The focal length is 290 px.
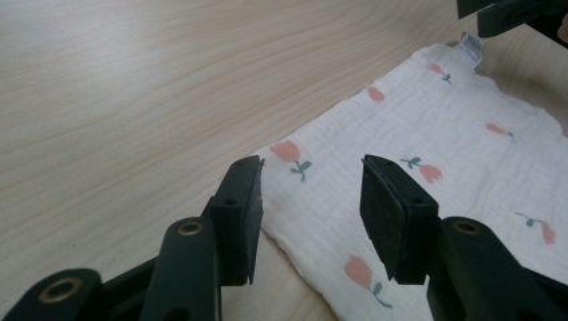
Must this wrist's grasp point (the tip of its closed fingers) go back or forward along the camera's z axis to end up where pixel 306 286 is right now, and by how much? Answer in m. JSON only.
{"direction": "forward", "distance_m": 0.022}

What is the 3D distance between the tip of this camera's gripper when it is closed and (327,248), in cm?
5.2

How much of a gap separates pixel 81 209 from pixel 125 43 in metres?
0.120

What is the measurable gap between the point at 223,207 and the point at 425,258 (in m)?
0.053

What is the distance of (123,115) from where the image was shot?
162 mm

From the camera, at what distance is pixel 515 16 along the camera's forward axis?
22.3 cm

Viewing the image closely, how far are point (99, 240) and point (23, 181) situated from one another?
46 millimetres

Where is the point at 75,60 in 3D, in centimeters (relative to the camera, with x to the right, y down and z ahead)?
(-12.7, -6.1, 17.5)

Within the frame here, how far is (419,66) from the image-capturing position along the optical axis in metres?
0.271

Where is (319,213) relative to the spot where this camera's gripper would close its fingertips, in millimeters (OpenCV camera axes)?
(10, 21, 45)

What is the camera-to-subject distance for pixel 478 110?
0.840 feet

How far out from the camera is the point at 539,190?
0.216 metres

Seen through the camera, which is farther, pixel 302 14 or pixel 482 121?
pixel 302 14

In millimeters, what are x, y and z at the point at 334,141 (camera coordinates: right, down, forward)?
(33, -13, 190)

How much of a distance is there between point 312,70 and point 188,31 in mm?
98

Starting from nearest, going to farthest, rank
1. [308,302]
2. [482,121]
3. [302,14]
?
[308,302]
[482,121]
[302,14]

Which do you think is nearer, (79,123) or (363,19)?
(79,123)

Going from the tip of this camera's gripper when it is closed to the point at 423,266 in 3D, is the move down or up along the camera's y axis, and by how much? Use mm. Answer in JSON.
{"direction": "down", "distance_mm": 20}

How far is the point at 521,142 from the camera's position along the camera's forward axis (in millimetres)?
246

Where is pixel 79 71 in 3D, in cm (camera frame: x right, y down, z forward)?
(-12.1, -5.3, 17.1)

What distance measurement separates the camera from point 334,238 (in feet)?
0.499

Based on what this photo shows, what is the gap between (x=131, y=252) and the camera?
0.125 meters

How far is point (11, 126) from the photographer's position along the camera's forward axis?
0.143m

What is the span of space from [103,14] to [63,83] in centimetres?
7.3

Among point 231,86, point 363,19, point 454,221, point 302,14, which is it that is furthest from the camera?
point 363,19

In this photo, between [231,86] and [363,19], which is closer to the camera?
[231,86]

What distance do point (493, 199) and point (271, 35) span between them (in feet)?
0.680
